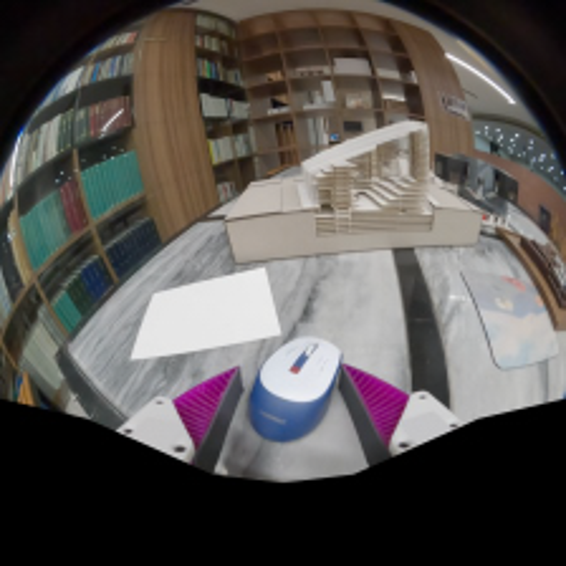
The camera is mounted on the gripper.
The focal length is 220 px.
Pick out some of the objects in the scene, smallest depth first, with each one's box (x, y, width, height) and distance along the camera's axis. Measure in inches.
blue and white computer mouse: [250, 336, 91, 106]; 5.2 in
white paper sheet: [131, 268, 149, 91]; 11.7 in
architectural building model: [225, 121, 258, 142]; 14.9 in
green book: [111, 157, 13, 50]; 36.4 in

